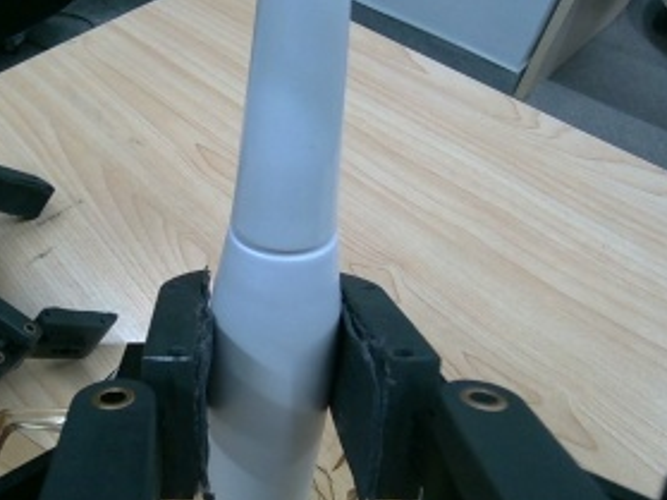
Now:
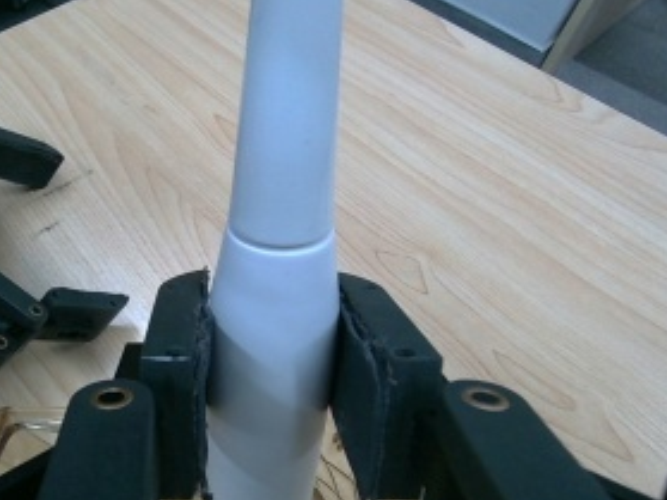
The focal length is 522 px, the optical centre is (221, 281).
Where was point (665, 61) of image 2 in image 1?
[636, 77]
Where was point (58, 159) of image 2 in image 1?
[49, 190]
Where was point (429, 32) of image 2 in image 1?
[394, 60]
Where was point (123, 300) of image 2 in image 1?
[112, 318]
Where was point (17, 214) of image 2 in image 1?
[12, 243]
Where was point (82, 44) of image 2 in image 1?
[70, 83]
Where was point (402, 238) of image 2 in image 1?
[375, 251]
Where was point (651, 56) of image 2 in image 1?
[622, 73]
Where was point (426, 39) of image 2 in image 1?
[392, 67]
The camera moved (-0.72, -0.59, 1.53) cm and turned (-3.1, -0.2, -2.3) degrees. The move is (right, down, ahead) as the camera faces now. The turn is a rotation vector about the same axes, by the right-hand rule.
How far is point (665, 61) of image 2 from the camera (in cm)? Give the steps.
In image 1: (636, 77)
Lens distortion: small
With the camera's turn undone = (636, 77) rotated by (3.1, 0.2, 2.3) degrees = (657, 61)
Disparity in x = 657 - 665 = -8 px, too small to triangulate
Depth ≈ 123.1 cm
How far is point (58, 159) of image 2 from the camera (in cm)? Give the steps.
In image 1: (49, 190)
Lens distortion: small
With the camera's turn undone = (49, 190) rotated by (3.1, 0.2, 2.3) degrees = (53, 154)
Disparity in x = 53 - 58 = -5 px, too small to triangulate
Depth ≈ 26.8 cm
